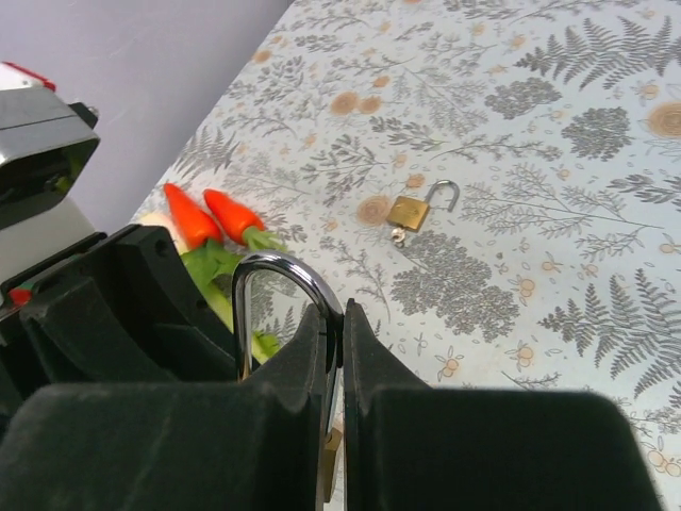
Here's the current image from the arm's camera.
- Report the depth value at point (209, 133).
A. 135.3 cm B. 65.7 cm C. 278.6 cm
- B
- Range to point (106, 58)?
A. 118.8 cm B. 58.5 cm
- B
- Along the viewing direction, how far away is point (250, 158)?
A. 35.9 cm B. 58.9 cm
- B
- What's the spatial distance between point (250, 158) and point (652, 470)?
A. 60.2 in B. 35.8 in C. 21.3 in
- C
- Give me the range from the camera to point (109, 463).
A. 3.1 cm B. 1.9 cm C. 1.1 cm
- A
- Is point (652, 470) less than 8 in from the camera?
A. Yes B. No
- B
